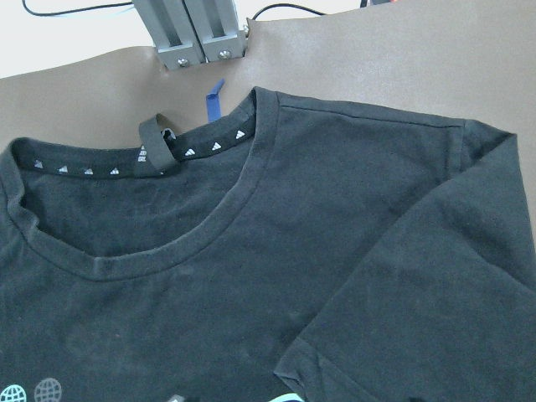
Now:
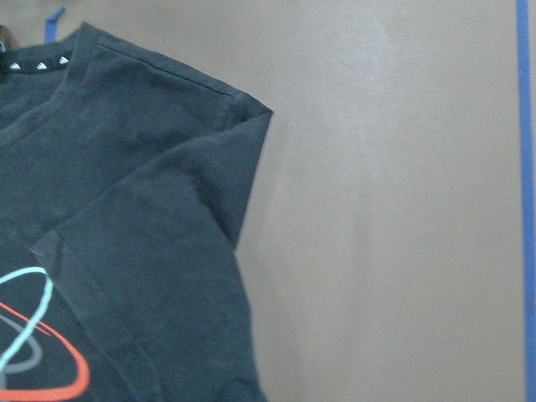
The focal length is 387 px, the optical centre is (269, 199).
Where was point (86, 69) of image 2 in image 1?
[274, 136]
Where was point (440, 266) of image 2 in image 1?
out of view
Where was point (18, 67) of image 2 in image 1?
[192, 152]
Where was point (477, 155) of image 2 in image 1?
out of view
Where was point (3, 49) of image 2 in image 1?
[173, 136]
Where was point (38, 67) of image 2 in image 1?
[213, 148]
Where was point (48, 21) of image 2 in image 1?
[208, 97]
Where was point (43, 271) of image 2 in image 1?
[298, 398]
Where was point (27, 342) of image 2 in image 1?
out of view
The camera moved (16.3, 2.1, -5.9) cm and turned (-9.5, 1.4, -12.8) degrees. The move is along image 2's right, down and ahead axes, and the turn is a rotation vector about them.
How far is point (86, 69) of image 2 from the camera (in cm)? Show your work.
Same point in image 1: (274, 136)
Lens distortion: small
Corrected for the turn = (274, 136) rotated by (9.5, -1.4, 12.8) degrees = (286, 70)
Disparity in x = 286 - 86 = 200 px
Pixels from centre = 286 - 269 = 17 px
Depth = (focal length × move right - pixels from centre × move ahead) / disparity = (387 × 16.3 - 17 × (-5.9)) / 200 = (6308.1 - (-100.3)) / 200 = 6408.4 / 200 = 32.0 cm
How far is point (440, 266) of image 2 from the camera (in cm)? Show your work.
Same point in image 1: out of view, so can't triangulate
Depth by eye ≈ 29.3 cm
